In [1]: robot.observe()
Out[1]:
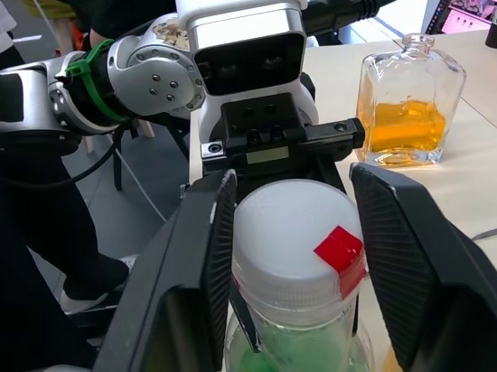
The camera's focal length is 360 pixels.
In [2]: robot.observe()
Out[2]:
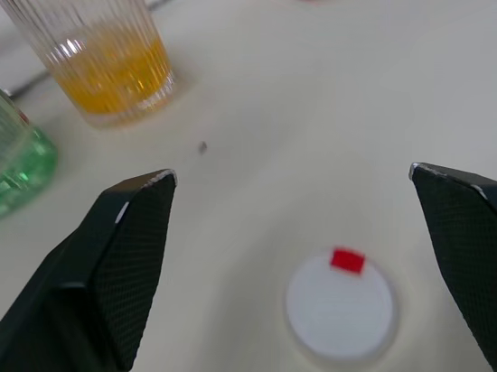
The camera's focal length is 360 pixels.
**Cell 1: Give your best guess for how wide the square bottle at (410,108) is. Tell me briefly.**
99 mm wide.

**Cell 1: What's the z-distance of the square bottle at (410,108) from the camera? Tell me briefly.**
About 362 mm.

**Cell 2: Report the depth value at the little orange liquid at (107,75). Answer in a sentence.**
It's 200 mm away.

